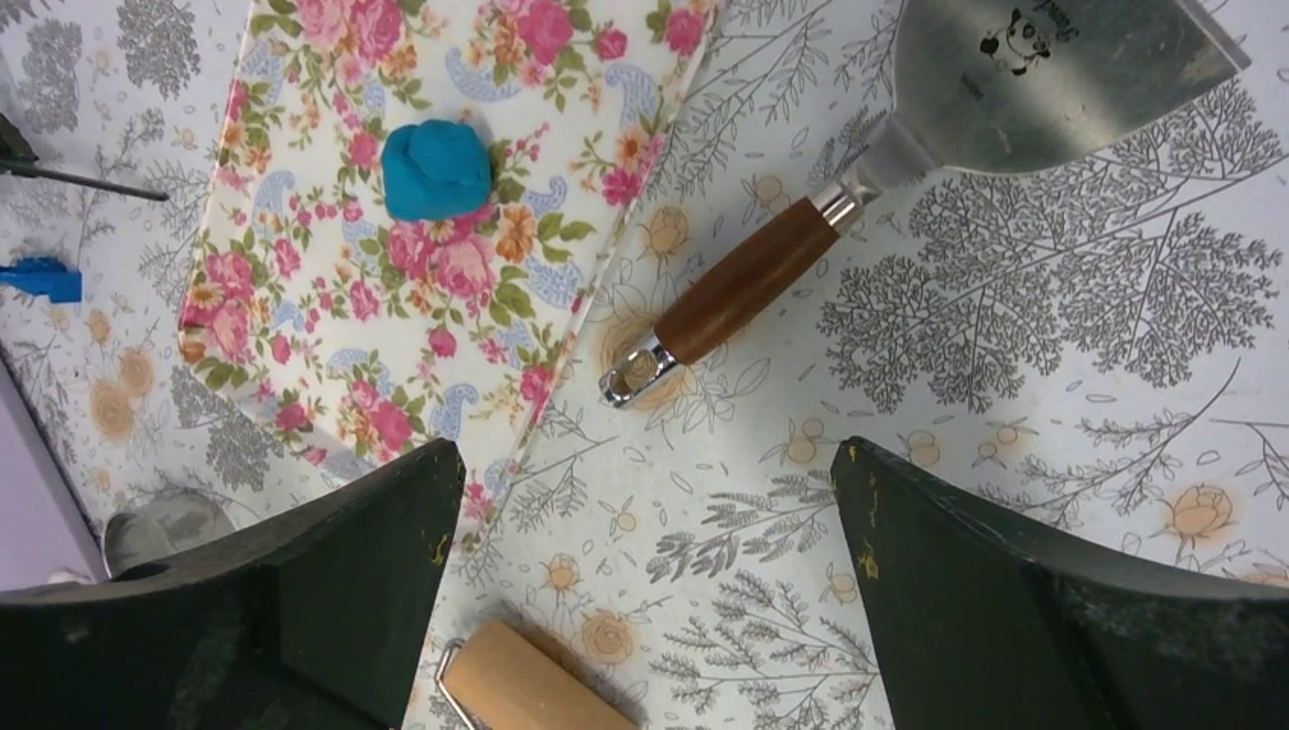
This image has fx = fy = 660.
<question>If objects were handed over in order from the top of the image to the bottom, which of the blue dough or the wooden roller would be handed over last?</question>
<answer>the wooden roller</answer>
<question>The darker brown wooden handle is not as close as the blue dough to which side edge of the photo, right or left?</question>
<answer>left</answer>
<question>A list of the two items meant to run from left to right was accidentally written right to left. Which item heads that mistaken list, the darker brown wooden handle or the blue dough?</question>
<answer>the darker brown wooden handle</answer>
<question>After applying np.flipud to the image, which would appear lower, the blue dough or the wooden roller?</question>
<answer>the blue dough</answer>
